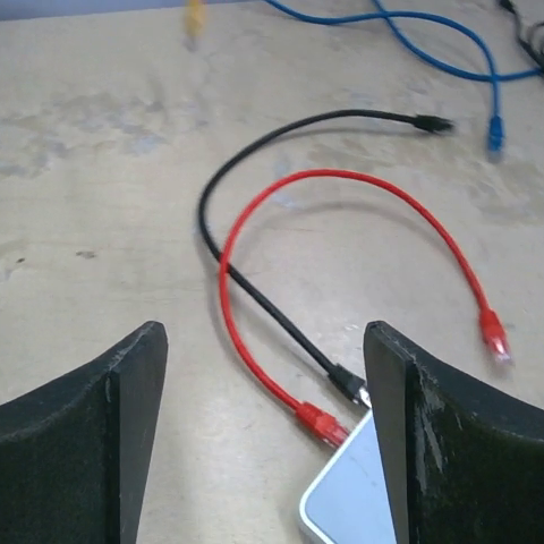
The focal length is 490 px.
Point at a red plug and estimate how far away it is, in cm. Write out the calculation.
Position in the image: (313, 416)
Endpoints: (299, 406), (343, 441)
Apparent size = √((343 - 299)² + (441 - 406)²) = 56 px
True size ≈ 3.1 cm
Distance from the camera = focal length · true size / apparent size = 490 · 3.1 / 56 = 27.1 cm
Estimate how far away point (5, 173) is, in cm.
40.0
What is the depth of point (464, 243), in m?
0.387
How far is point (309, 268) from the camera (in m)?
0.364
